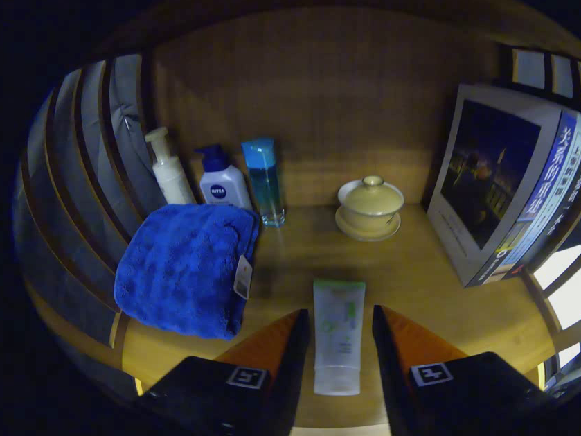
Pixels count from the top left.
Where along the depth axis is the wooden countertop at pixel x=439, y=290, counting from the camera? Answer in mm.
The wooden countertop at pixel x=439, y=290 sits about 221 mm away.
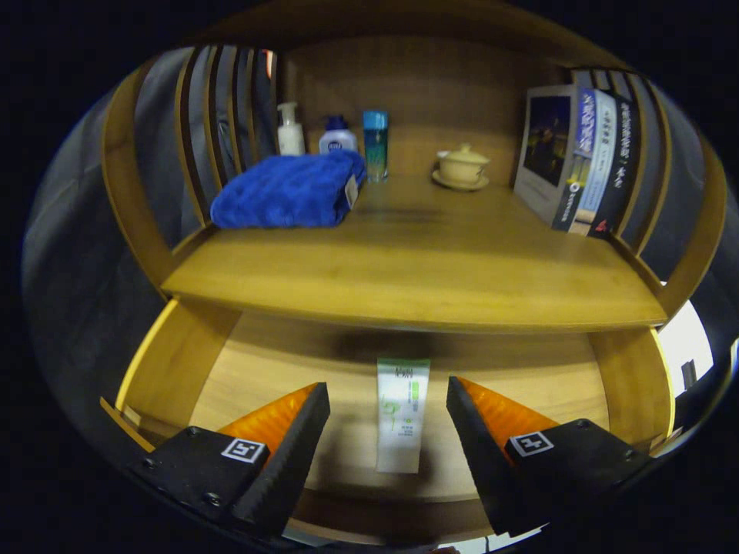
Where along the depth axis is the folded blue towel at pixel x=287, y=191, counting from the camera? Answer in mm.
The folded blue towel at pixel x=287, y=191 sits about 268 mm away.
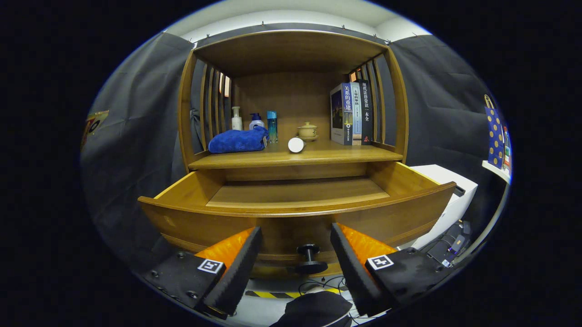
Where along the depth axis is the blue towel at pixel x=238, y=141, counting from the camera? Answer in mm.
The blue towel at pixel x=238, y=141 sits about 436 mm away.
